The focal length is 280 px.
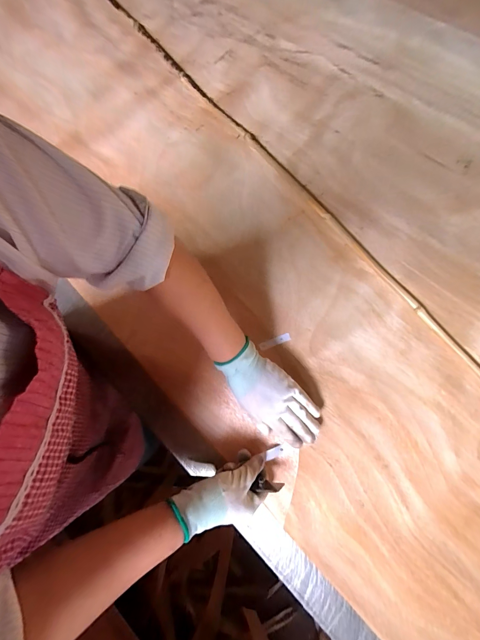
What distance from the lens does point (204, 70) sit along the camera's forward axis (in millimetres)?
776

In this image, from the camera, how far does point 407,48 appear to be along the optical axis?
29.56 inches

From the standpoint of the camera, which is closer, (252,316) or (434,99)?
(252,316)

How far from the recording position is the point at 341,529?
0.417 m

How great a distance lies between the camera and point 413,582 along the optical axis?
395 mm

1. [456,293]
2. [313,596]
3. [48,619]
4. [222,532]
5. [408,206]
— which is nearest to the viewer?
[48,619]

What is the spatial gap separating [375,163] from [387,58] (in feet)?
1.267

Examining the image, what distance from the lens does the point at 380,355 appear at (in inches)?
18.99

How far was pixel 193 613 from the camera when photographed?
0.980m

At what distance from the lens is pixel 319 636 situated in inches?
39.76

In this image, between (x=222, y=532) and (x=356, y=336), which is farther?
(x=222, y=532)

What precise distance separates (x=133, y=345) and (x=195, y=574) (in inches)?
43.03

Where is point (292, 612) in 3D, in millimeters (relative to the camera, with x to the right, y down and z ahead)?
(190, 1059, 1031)

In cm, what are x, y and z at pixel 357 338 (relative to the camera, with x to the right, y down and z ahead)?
(20.5, 3.3, 49.1)

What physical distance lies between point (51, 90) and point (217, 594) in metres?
1.774

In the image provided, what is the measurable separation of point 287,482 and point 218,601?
1.013 metres

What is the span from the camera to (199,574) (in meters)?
1.094

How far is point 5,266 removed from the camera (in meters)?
0.224

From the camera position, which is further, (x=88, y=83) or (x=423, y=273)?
(x=88, y=83)

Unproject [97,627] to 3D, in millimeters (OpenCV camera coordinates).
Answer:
(-371, 800, 742)

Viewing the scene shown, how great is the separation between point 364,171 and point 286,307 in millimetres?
362

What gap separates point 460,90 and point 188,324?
0.883 meters

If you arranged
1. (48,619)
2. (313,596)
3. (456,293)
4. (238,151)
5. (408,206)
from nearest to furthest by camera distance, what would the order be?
(48,619) → (313,596) → (456,293) → (408,206) → (238,151)
